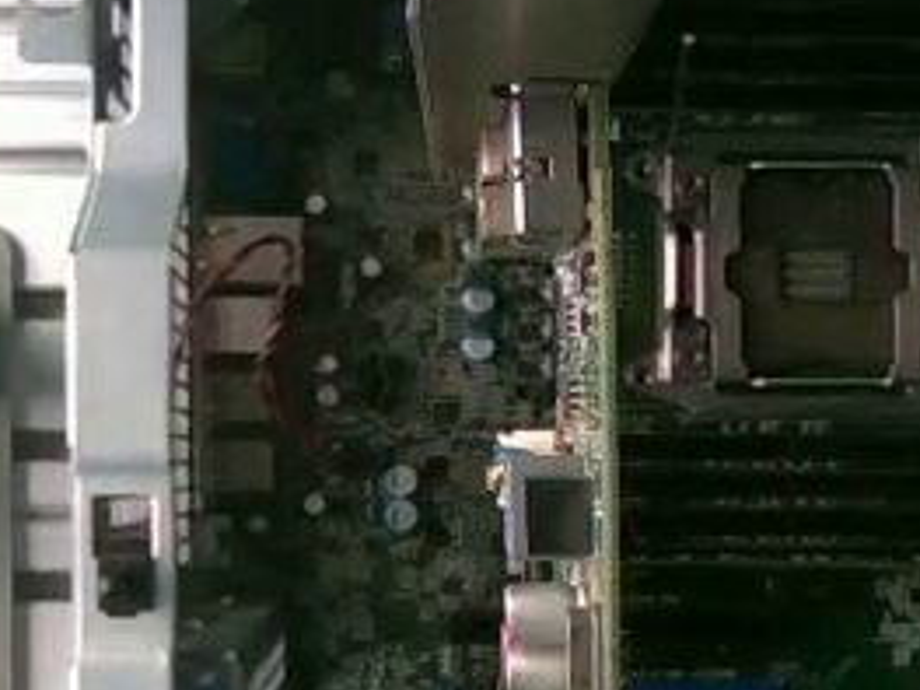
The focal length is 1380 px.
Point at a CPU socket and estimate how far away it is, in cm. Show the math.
Location: (816, 267)
Opposite edges: (810, 157), (813, 392)
Size in the image = sqrt((813 - 810)**2 + (392 - 157)**2) = 235 px
True size ~ 6.4 cm
Distance from the camera = focal length * true size / size in the image = 1380 * 6.4 / 235 = 37.6 cm
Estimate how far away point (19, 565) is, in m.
0.392
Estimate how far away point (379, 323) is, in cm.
37.1
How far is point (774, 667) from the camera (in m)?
0.380
